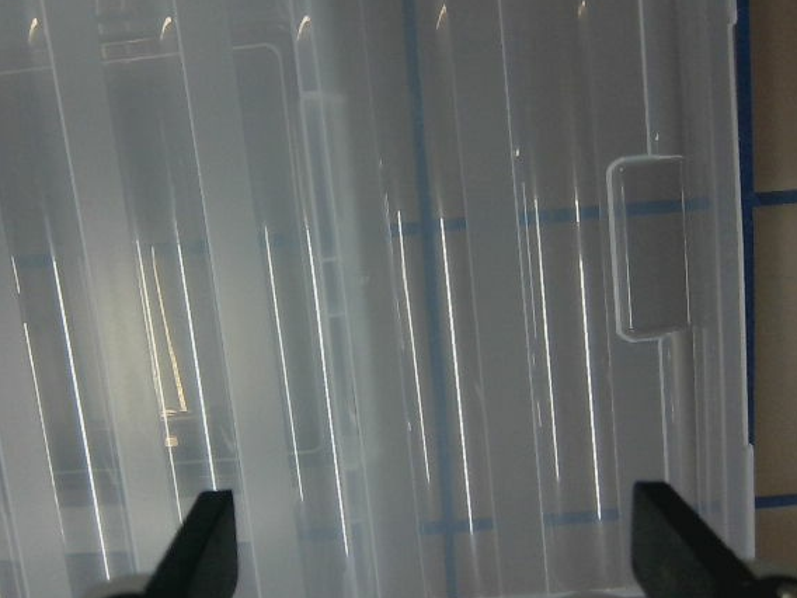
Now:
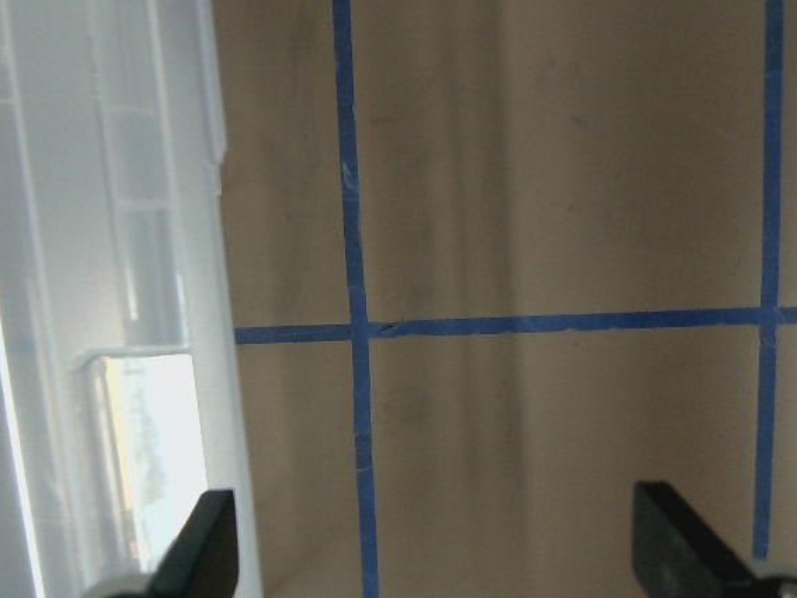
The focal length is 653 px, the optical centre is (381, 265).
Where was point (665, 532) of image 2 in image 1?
on the gripper
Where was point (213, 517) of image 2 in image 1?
on the gripper
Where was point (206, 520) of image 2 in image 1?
on the gripper
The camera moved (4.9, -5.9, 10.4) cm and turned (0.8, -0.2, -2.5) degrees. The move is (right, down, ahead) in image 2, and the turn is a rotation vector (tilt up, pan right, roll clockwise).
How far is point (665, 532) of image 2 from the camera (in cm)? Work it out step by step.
Same point in image 1: it moves with the camera, so can't triangulate
Depth ~ 12.7 cm
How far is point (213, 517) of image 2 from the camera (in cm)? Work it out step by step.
Same point in image 1: it moves with the camera, so can't triangulate
Depth ~ 13.1 cm
